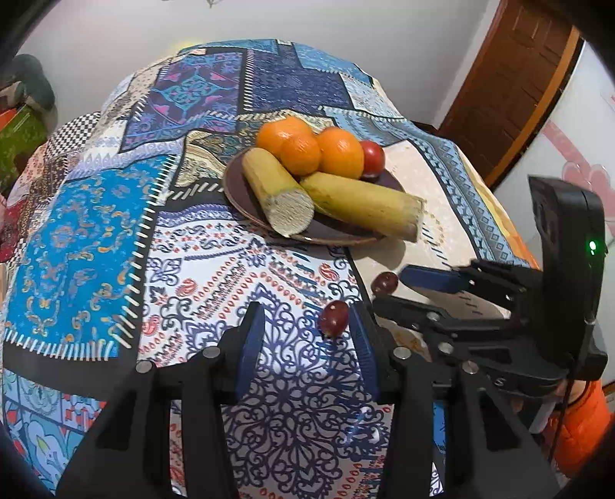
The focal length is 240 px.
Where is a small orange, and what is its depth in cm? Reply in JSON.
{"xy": [300, 153], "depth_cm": 18.6}
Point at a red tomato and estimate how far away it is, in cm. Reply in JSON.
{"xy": [372, 151], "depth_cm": 24.6}
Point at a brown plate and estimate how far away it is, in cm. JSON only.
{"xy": [327, 231], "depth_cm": 19.7}
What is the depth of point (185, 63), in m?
0.33
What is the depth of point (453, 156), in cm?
30.6
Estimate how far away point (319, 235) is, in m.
0.18
